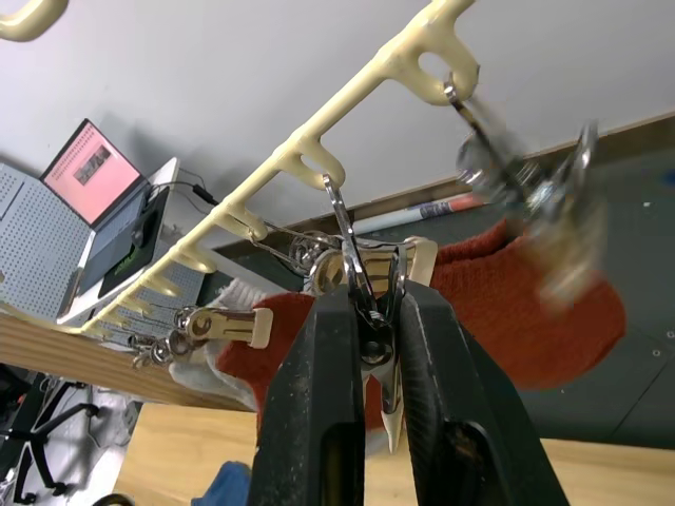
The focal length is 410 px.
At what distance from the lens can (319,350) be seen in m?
0.072

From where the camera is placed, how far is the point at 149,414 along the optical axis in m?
0.623

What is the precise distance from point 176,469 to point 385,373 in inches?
21.02

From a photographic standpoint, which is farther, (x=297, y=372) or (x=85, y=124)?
(x=85, y=124)

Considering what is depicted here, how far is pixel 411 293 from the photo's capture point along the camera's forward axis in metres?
0.088

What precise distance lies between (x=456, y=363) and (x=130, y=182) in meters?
1.299

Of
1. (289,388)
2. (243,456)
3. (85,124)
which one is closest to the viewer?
(289,388)

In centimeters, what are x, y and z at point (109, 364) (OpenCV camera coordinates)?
(-28.3, 13.9, 50.7)

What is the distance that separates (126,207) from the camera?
4.050ft

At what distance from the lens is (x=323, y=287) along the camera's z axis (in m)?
0.128

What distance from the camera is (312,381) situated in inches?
2.63

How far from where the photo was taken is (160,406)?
610 mm

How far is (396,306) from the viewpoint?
3.65 inches

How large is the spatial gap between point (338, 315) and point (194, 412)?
0.541 m

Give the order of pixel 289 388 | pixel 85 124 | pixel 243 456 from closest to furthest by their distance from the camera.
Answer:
1. pixel 289 388
2. pixel 243 456
3. pixel 85 124

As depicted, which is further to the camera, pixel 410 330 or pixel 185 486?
pixel 185 486

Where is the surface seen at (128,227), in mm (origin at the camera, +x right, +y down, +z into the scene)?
(-581, -67, 1140)

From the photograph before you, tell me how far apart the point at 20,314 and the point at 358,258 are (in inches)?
19.70

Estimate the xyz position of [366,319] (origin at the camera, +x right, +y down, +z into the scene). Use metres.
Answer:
(0.006, 0.016, 0.095)

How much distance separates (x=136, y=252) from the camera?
105.1 cm

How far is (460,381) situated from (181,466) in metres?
0.555
